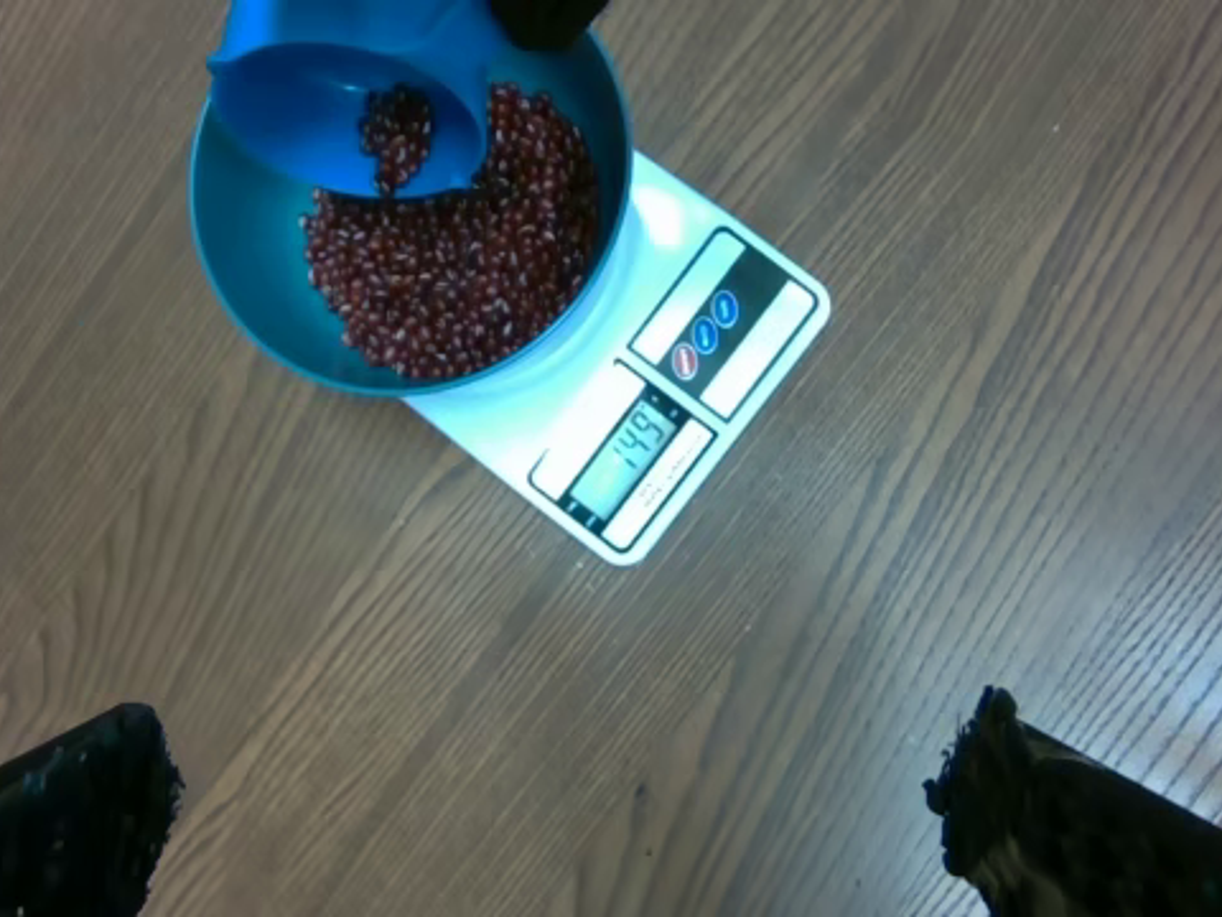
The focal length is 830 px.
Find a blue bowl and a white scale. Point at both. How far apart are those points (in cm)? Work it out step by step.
Blue bowl: at (248, 202), depth ≈ 33.3 cm
White scale: at (604, 424), depth ≈ 36.5 cm
Gap across the image ≈ 17.0 cm
Depth gap = 36.5 - 33.3 = 3.2 cm
Distance = √(gap across the image² + depth gap²) = √(17.0² + 3.2²) = 17.3 cm
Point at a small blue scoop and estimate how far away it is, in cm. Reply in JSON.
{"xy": [322, 85], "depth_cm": 28.1}
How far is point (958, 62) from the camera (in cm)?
37.1
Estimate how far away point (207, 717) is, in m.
0.402
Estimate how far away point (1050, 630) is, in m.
0.349
